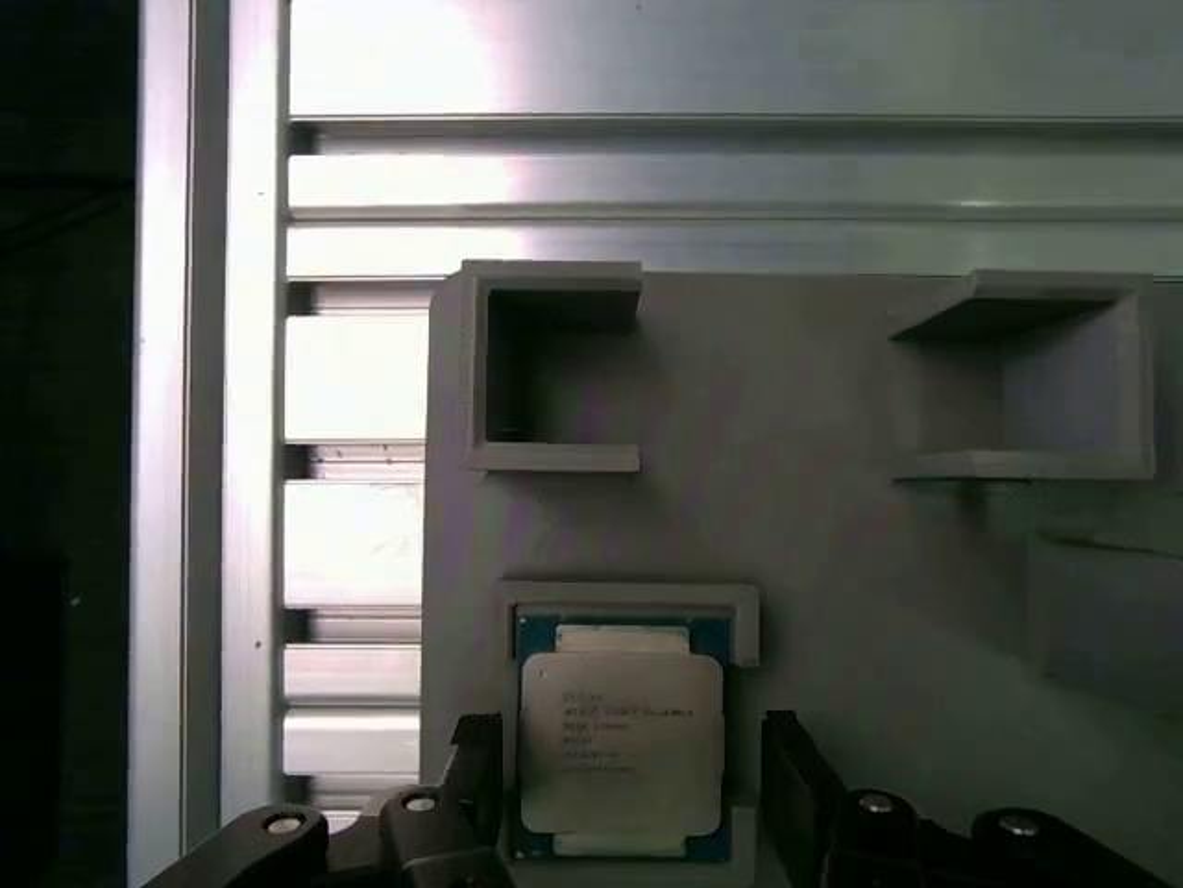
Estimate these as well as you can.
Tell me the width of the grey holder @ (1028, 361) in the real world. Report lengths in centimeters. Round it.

approximately 5 centimeters

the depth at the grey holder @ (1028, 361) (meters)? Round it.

approximately 0.16 meters

